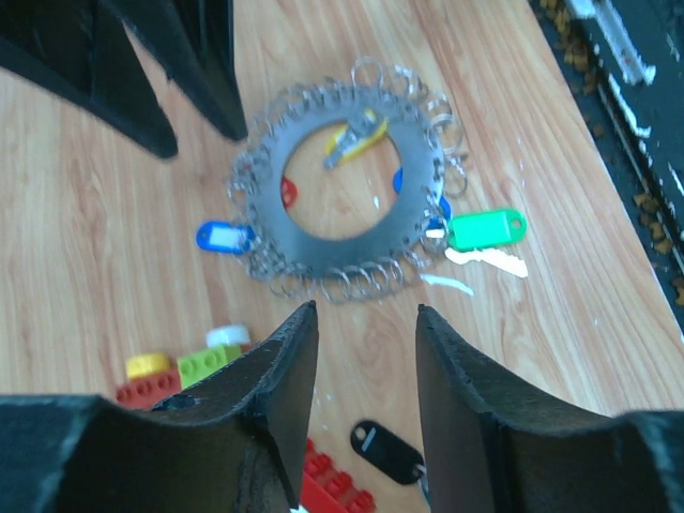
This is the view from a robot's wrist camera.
Q1. If the image is turned a quarter turn counterclockwise, does the green-tagged key at [494, 228] end up lower or higher than the blue-tagged key at [225, 239]?
A1. higher

Q2. Which edge should a side-to-side scan start from, right or left, if the blue-tagged key at [225, 239] is meant to come ahead of the green-tagged key at [494, 228]?
A2. left

